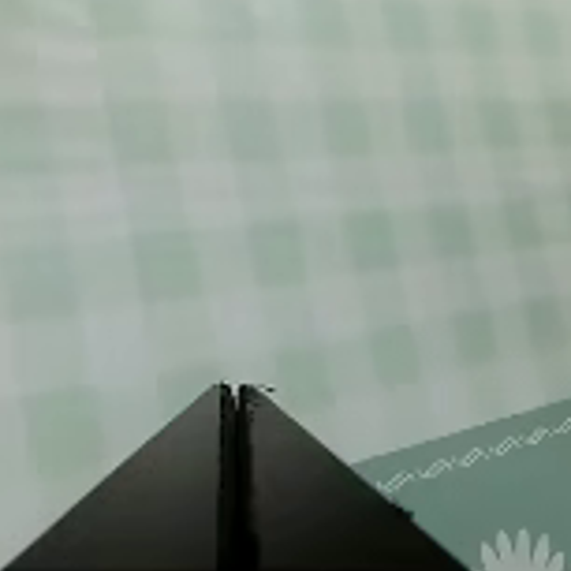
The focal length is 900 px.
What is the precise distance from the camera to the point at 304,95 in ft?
1.911

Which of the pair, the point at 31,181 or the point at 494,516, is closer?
the point at 31,181

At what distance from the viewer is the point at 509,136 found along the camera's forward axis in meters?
0.689

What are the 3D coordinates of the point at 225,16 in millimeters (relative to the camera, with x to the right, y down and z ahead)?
(-37, -169, 560)

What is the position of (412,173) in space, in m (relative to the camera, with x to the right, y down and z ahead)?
(0.087, -0.077, 0.623)

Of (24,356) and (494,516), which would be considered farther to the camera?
(494,516)

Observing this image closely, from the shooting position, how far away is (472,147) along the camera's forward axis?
2.176 ft

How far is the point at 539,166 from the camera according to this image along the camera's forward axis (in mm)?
702

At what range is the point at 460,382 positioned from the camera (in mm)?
610

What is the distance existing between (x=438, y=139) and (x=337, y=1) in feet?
0.395

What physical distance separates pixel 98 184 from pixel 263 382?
14.7 cm

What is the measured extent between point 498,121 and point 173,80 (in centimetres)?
27.6

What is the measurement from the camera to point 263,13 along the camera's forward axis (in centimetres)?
57.7

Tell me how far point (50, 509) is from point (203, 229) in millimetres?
178

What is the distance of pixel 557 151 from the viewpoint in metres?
0.719

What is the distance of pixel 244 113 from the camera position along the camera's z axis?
552 mm

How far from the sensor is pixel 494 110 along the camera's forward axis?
68.5cm

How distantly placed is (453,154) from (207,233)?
220mm

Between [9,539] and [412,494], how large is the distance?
10.08 inches

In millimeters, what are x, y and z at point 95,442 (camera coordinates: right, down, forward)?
(-98, 81, 457)
